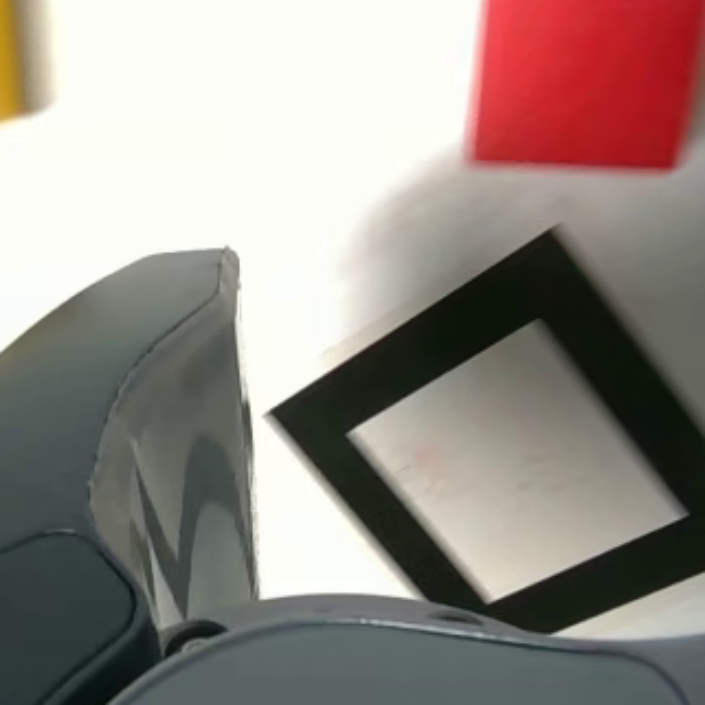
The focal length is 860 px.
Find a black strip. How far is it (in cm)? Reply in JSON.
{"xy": [539, 282], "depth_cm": 21.8}
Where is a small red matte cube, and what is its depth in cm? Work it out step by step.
Position in the image: (594, 29)
Edge pixels: (481, 48), (698, 62)
Apparent size = √((698 - 481)² + (62 - 48)²) = 217 px
Real size ≈ 4.1 cm
Depth = focal length × real size / apparent size = 860 × 4.1 / 217 = 16.2 cm
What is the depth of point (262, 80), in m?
0.218
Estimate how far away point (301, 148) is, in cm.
22.2
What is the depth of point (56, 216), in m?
0.250
